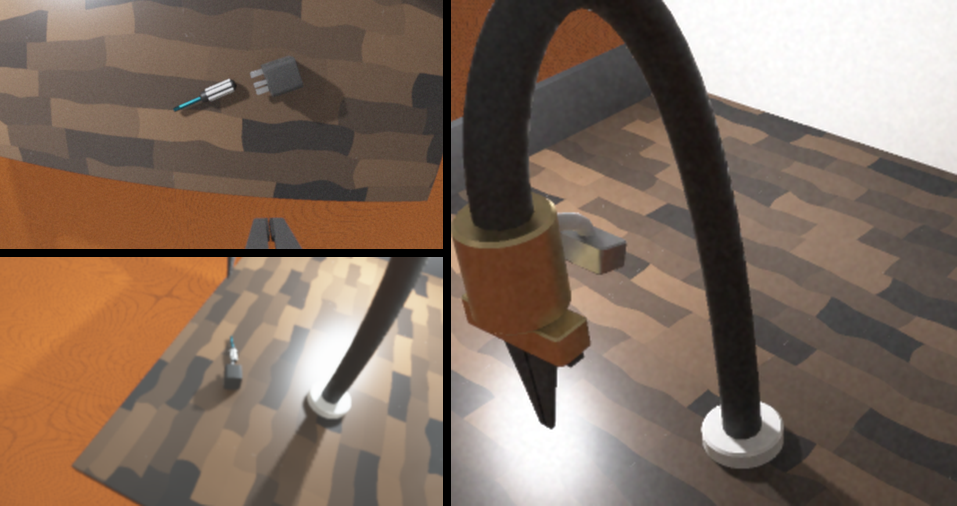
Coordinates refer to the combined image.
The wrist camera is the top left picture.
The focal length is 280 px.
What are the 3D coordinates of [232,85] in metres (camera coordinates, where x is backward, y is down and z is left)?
(-0.329, -0.047, -0.013)

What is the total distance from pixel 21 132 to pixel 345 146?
0.52 m

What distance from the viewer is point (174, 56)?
338 millimetres

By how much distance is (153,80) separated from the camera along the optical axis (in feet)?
1.15

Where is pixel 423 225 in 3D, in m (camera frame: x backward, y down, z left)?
(-1.406, 0.677, -1.341)

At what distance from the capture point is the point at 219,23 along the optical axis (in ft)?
1.06

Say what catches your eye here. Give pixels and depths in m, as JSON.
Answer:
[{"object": "charger", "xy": [279, 76], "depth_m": 0.293}, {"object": "screwdriver", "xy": [211, 93], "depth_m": 0.333}]

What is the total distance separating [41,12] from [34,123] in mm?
179

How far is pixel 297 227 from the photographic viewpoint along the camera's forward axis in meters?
1.45

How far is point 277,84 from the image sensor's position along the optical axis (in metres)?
0.29

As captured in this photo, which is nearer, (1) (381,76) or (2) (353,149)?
(1) (381,76)

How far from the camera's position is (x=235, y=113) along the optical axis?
353mm

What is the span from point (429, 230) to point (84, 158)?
205.1cm

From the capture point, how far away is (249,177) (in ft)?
1.24

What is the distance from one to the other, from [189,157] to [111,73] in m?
0.16

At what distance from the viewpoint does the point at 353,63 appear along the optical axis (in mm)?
323
